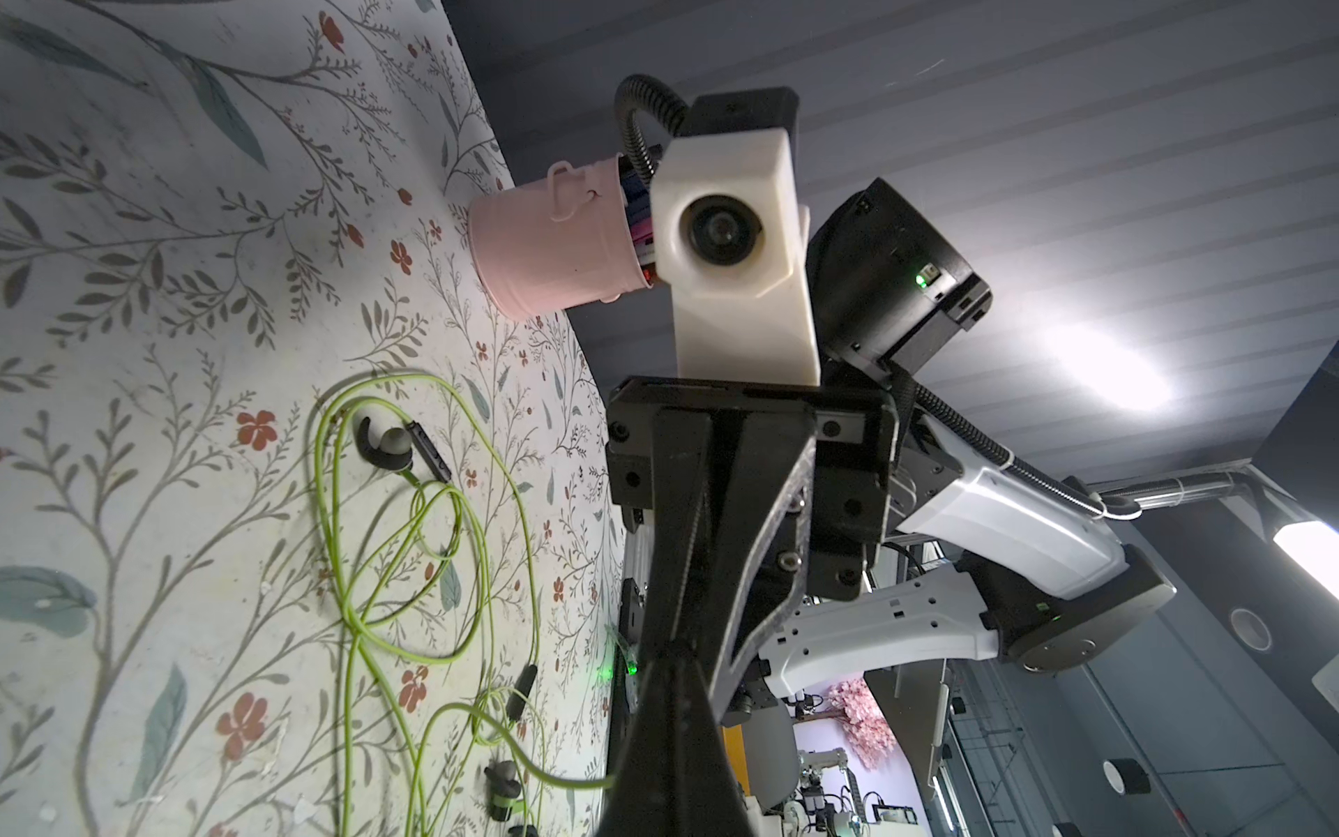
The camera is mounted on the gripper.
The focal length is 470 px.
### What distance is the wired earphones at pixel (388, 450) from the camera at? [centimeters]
Estimated at 21.1cm.

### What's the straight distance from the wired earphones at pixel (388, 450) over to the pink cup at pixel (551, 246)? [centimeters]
Just about 17.9cm.

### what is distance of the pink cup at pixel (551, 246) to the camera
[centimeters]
It's 32.9cm away.

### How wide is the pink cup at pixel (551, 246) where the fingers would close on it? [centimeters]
11.5cm

